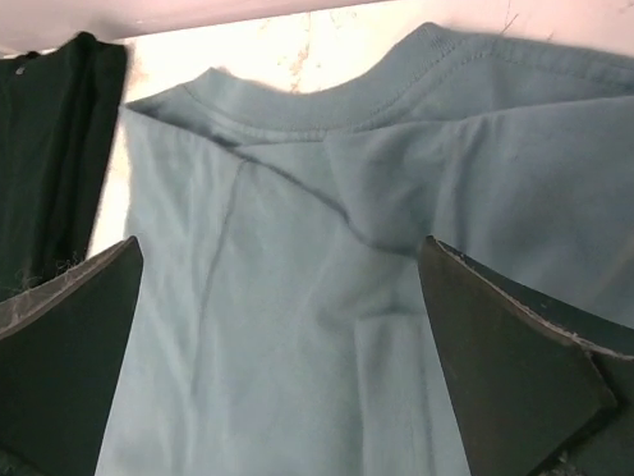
The camera's distance to the fabric at (283, 367) comes out to 22.8 cm.
